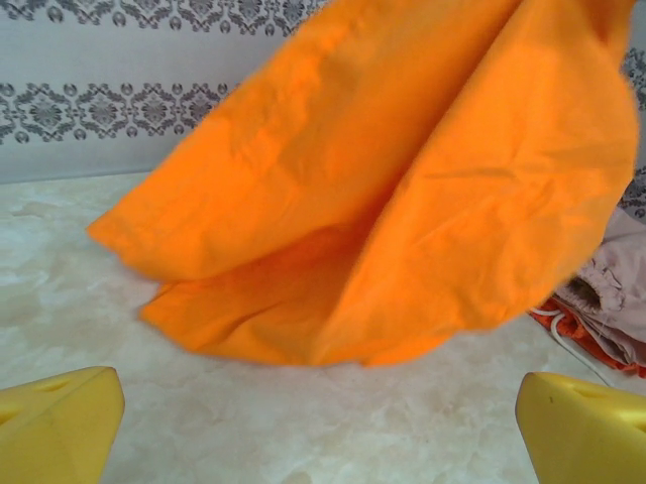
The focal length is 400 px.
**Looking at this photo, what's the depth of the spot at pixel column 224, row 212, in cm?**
The spot at pixel column 224, row 212 appears at a camera distance of 35.2 centimetres.

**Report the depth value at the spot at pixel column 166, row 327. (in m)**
The spot at pixel column 166, row 327 appears at a camera distance of 0.348 metres.

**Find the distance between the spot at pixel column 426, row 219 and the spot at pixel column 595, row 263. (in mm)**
The 3D distance between the spot at pixel column 426, row 219 and the spot at pixel column 595, row 263 comes to 276 millimetres.

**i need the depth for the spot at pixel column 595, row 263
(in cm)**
The z-distance from the camera to the spot at pixel column 595, row 263 is 41.9 centimetres.

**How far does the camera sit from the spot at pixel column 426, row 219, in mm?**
In camera coordinates, the spot at pixel column 426, row 219 has a depth of 262 millimetres.

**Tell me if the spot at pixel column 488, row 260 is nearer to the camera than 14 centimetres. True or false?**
False

